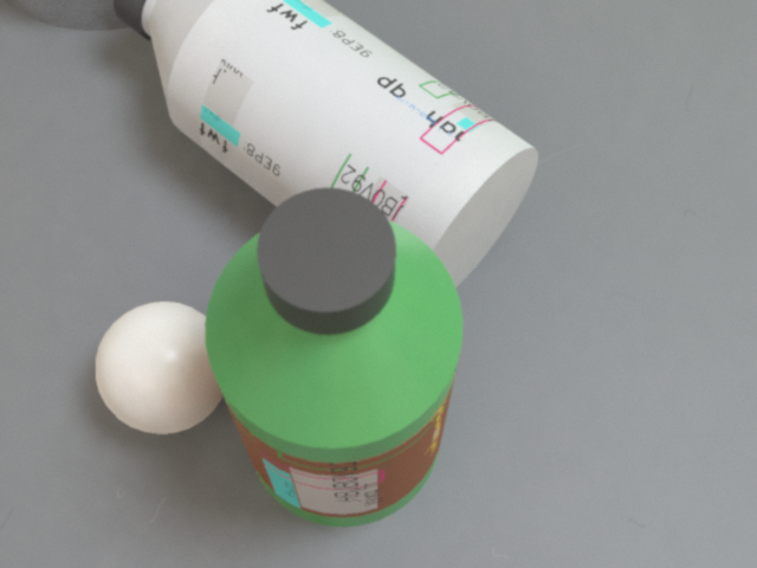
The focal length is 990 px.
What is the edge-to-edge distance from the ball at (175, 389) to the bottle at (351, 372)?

7 mm

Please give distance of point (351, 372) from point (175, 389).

96 mm

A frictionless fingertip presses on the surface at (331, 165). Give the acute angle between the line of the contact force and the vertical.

43 degrees

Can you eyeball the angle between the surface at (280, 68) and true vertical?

74 degrees

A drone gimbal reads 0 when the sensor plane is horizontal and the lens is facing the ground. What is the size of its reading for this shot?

25 degrees

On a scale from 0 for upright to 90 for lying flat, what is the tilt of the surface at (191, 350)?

54 degrees

